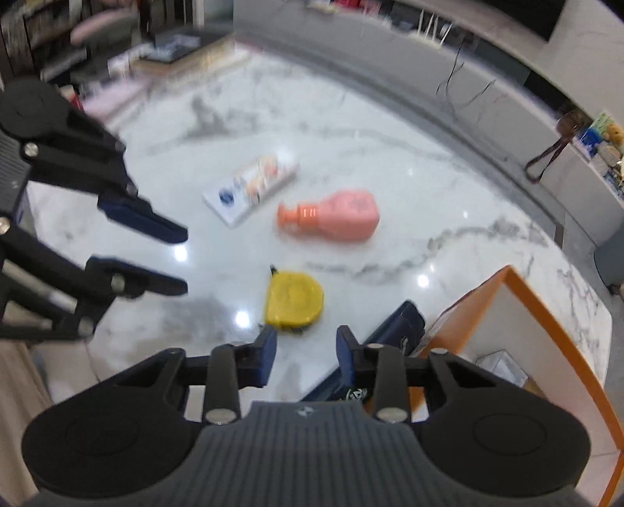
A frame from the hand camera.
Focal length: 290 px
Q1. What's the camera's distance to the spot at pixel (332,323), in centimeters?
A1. Approximately 26.8 cm.

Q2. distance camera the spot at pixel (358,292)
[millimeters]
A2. Depth: 286 mm.

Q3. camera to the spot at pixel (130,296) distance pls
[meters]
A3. 0.113 m, roughly.

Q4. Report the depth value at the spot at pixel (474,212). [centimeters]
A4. It's 37.0 cm away.

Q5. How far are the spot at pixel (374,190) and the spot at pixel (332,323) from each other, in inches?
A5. I get 7.3 in.

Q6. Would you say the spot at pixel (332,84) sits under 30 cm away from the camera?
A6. no

